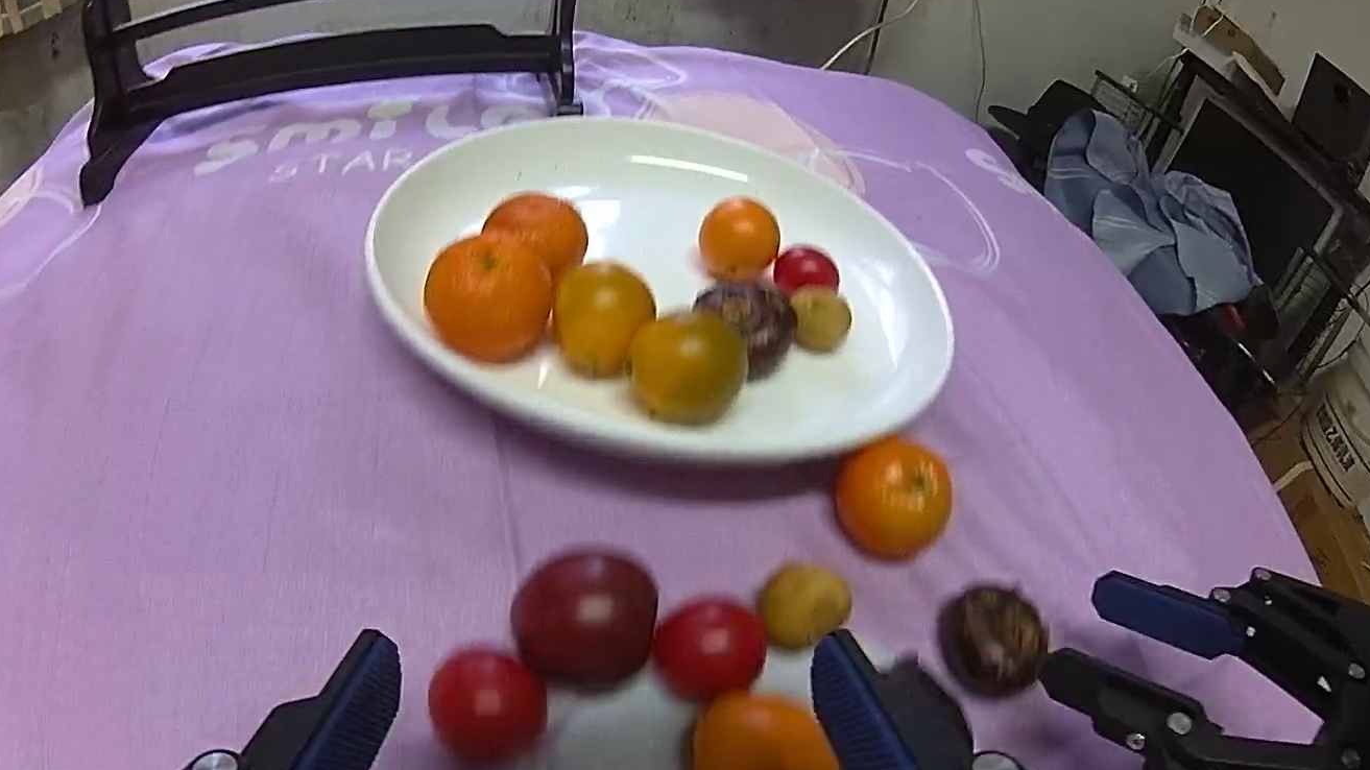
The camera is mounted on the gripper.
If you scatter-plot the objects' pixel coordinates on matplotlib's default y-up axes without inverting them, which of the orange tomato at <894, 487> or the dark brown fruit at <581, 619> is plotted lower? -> the orange tomato
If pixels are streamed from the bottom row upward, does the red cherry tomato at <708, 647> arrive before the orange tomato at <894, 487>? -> yes
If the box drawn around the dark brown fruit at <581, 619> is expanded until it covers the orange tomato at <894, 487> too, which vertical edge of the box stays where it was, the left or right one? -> left
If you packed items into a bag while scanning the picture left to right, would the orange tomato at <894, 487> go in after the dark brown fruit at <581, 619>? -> yes
